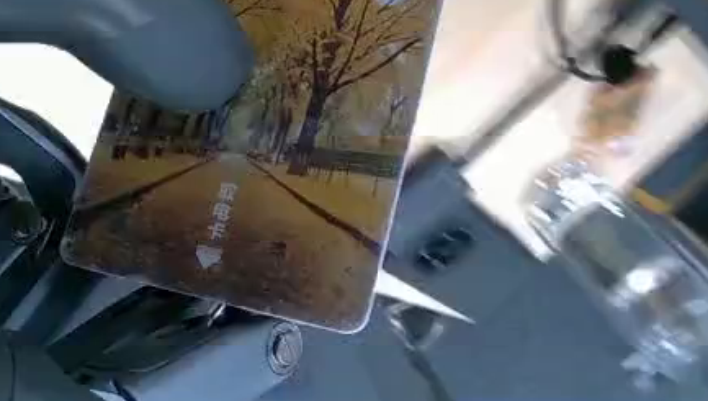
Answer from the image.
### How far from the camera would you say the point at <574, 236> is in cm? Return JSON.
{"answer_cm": 54.4}

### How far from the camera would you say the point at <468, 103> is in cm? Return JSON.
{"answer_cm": 45.9}

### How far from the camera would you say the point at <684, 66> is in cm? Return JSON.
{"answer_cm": 52.9}

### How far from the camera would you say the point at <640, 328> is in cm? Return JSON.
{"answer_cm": 50.7}

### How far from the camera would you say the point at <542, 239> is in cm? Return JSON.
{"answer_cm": 58.1}

